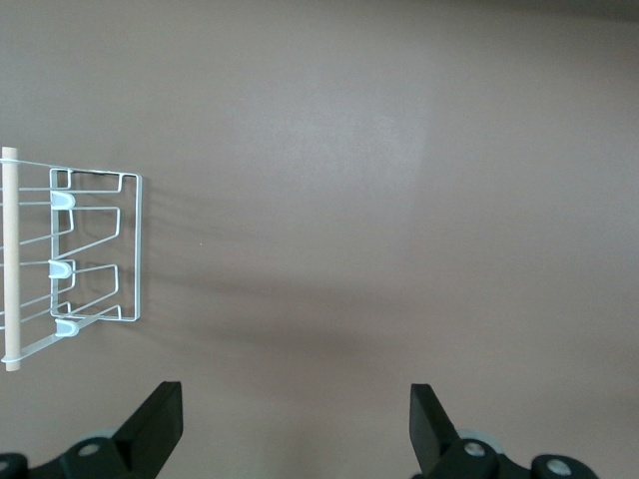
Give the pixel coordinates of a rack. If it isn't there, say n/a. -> column 62, row 269
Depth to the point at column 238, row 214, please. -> 23.1 inches.
